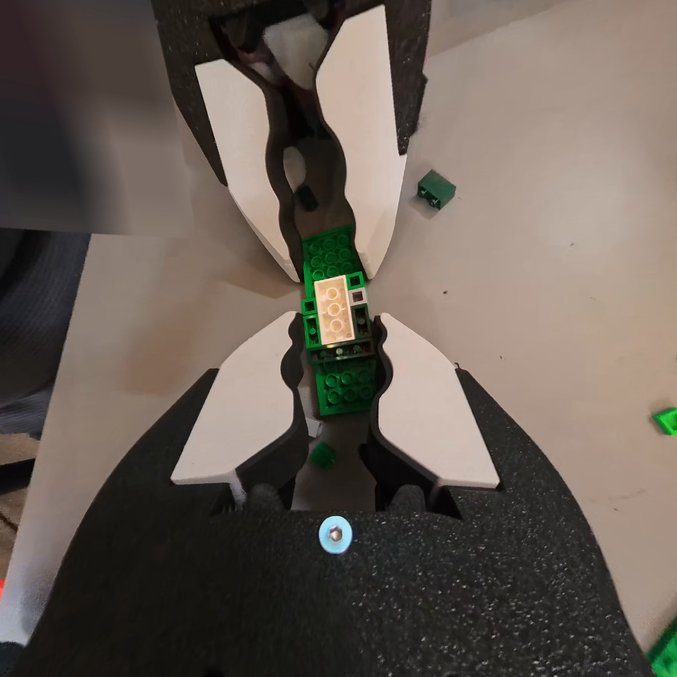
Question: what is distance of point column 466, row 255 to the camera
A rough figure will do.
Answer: about 0.14 m

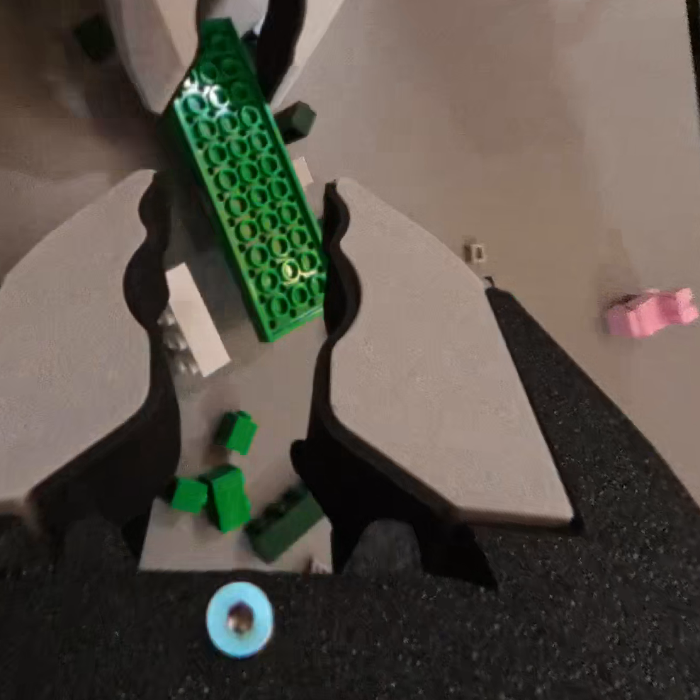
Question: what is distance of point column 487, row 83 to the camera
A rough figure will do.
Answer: about 0.26 m

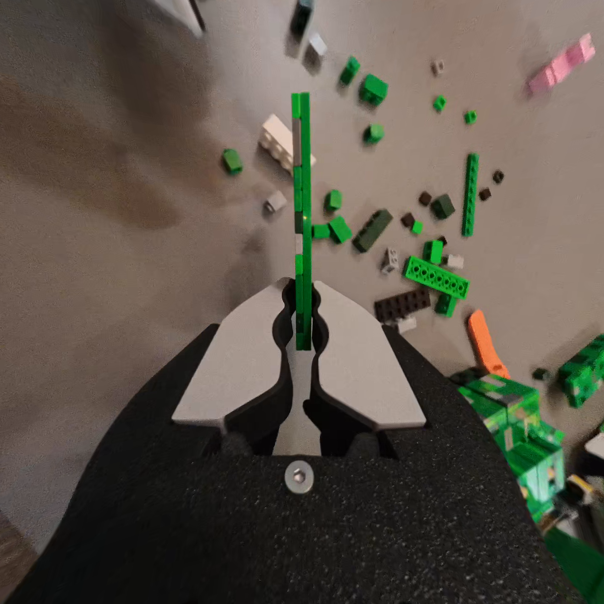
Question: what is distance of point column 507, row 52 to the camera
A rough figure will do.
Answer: about 0.21 m

